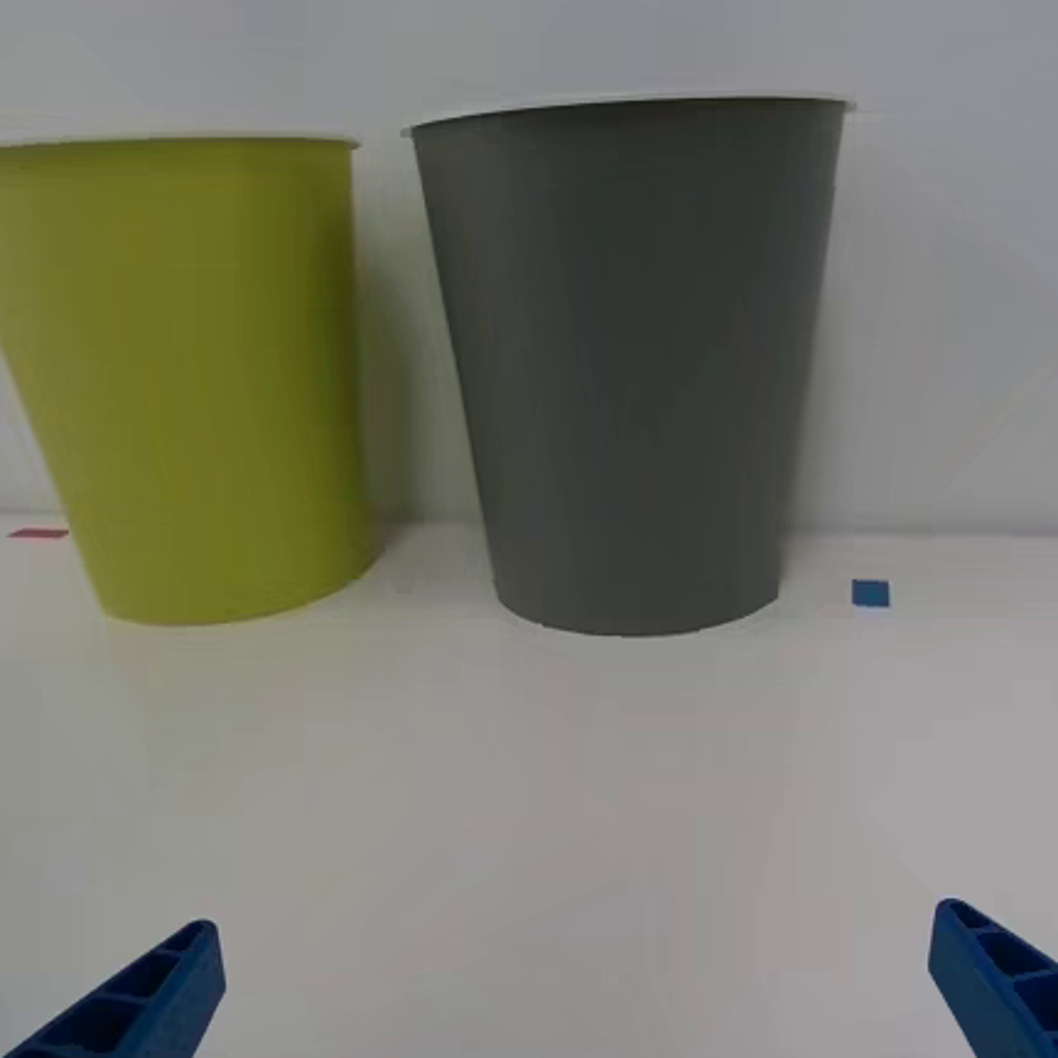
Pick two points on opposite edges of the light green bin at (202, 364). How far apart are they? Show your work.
Real span ≈ 22.7 cm
Edges: (167, 139), (193, 624)
Apparent span = √((193 - 167)² + (624 - 139)²) = 486 px
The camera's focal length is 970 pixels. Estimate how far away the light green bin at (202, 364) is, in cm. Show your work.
Depth = focal length × real span / apparent span = 970 × 22.7 / 486 = 45.3 cm
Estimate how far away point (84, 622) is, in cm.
51.7
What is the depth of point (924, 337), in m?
0.54
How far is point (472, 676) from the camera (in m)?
0.43
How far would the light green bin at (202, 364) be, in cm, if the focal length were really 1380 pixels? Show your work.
Depth = focal length × real span / apparent span = 1380 × 22.7 / 486 = 64.5 cm
